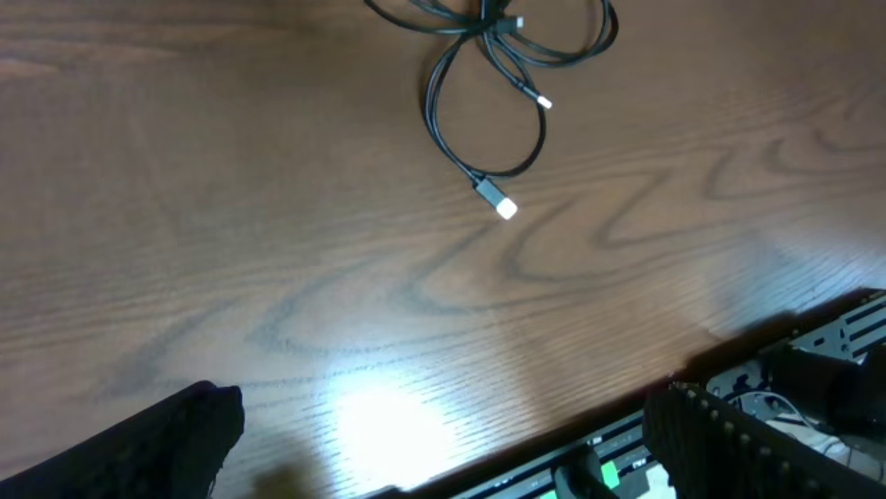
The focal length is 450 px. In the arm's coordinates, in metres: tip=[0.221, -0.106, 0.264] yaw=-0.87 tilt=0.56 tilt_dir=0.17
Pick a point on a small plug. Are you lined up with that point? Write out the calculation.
Small plug: at (487, 189)
Going straight down, the gripper lands at: (340, 296)
Gap right in the picture ≈ 0.121 m
Gap up in the picture ≈ 0.091 m
Picture right, in the arm's axes = (cos(yaw), sin(yaw)) = (cos(-0.87), sin(-0.87)) = (0.645, -0.764)
Picture up, in the arm's axes = (-sin(yaw), cos(yaw)) = (0.764, 0.645)
Move = gap right × picture right + gap up × picture up = 0.121 × (0.645, -0.764) + 0.091 × (0.764, 0.645) = (0.148, -0.034) m
Target = tip + move = (0.221, -0.106) + (0.148, -0.034) = (0.369, -0.140) m
Length of the move = √(0.148² + (-0.034)²) = 0.152 m
Lined up (within 0.02 m)? 0.152 ≥ 0.02, so no
